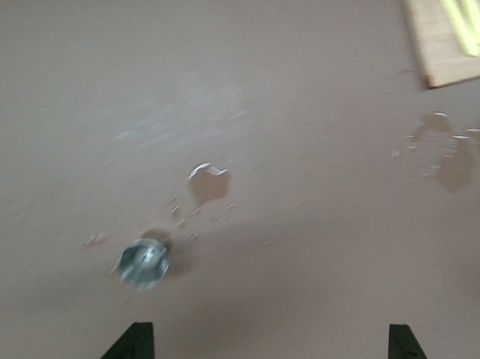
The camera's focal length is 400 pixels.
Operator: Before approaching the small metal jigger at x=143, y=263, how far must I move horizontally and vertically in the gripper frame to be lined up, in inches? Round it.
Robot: left 7 / down 3
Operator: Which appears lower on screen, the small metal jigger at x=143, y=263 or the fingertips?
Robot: the fingertips
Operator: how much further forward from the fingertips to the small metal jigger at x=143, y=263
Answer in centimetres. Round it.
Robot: 34
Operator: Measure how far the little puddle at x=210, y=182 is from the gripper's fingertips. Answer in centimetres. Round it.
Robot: 39
